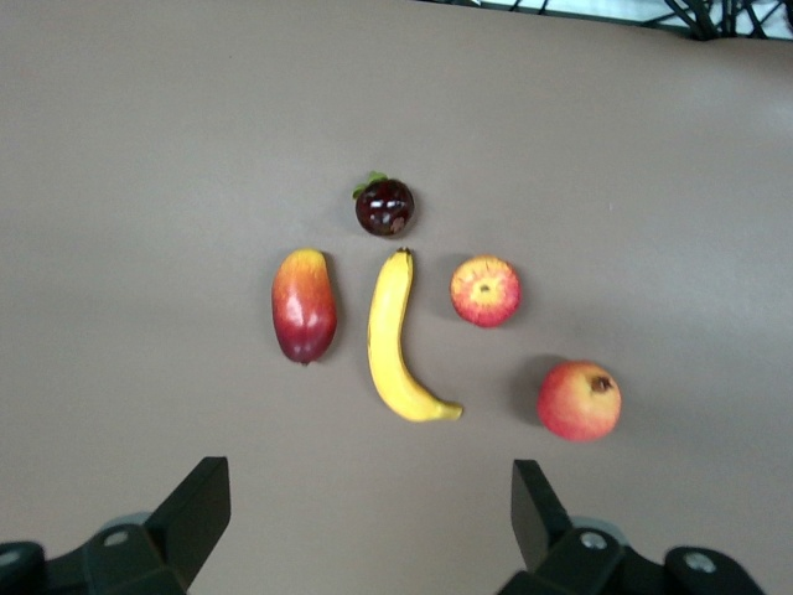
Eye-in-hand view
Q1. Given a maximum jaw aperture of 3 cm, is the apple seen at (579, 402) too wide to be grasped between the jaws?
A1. yes

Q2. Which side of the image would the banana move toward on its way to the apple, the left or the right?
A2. right

